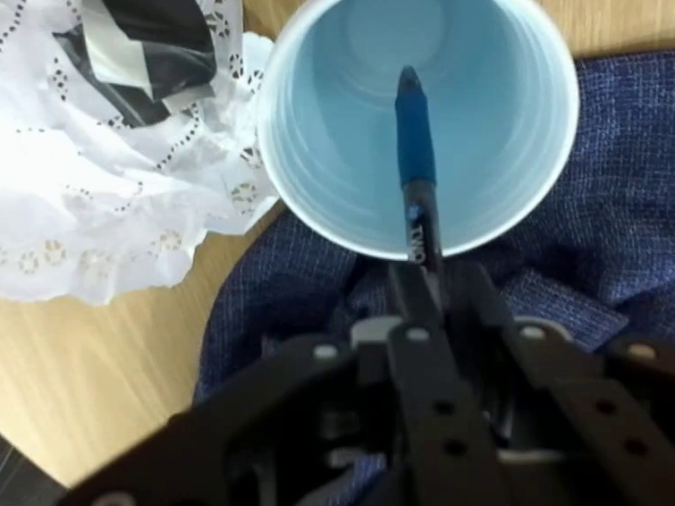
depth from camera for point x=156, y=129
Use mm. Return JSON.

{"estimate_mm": 306}

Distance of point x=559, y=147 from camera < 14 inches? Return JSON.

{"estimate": true}

